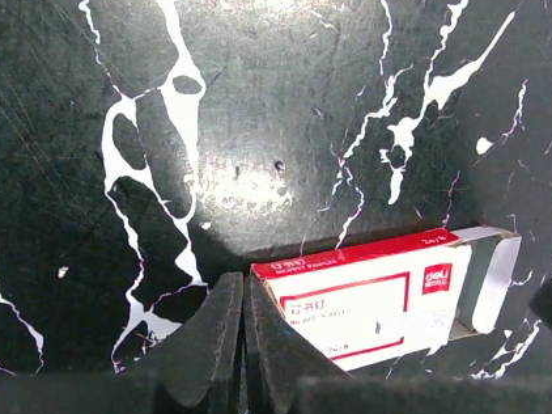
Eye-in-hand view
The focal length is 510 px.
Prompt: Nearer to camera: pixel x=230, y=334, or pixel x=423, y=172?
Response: pixel x=230, y=334

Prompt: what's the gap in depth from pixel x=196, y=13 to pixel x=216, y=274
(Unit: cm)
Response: 2.6 centimetres

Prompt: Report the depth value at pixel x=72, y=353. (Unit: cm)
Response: 13.8 centimetres

